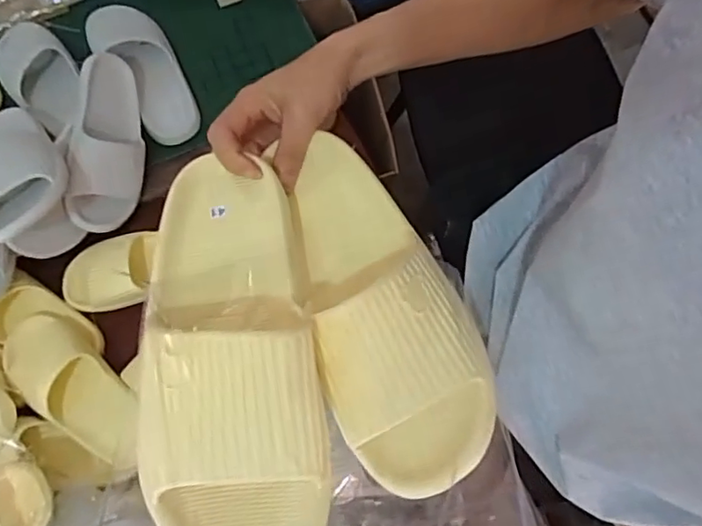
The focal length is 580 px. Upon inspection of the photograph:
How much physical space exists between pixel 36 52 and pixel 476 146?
2.290ft

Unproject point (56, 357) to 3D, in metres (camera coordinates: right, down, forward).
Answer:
(-0.396, 0.127, 0.774)

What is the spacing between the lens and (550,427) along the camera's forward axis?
393mm

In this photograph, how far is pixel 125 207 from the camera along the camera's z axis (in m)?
0.87

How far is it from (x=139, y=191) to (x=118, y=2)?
36.8 cm

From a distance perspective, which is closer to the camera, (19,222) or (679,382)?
(679,382)

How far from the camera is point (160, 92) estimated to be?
929 millimetres

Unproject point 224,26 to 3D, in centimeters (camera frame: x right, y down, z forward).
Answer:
(-22.1, -41.4, 100.8)

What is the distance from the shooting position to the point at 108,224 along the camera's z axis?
0.85m

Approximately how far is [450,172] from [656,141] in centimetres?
63.9

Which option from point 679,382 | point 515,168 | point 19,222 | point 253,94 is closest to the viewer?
point 679,382

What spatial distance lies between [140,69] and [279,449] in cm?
81.2

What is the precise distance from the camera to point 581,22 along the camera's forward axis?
439mm

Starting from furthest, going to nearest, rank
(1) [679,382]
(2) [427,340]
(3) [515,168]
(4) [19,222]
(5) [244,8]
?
(5) [244,8], (3) [515,168], (4) [19,222], (2) [427,340], (1) [679,382]

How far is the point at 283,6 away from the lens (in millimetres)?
1042

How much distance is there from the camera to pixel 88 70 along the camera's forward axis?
0.86m

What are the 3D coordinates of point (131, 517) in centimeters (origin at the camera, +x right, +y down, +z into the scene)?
(-26.8, 31.1, 70.3)

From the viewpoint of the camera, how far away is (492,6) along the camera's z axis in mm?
434

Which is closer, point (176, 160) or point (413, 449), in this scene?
point (413, 449)

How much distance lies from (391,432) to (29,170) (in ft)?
2.01

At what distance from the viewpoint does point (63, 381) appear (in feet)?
2.50

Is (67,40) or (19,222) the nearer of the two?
(19,222)

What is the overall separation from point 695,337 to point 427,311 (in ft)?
0.46
